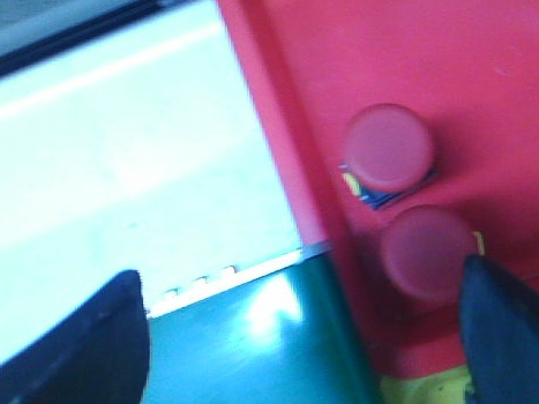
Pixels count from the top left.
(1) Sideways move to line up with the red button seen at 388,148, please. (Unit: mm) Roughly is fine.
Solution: 35 mm to the right
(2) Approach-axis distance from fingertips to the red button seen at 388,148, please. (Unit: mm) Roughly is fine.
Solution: 113 mm
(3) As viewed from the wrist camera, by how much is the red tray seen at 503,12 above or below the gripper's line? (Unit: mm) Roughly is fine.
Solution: 35 mm up
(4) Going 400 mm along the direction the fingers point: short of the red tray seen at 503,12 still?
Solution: nope
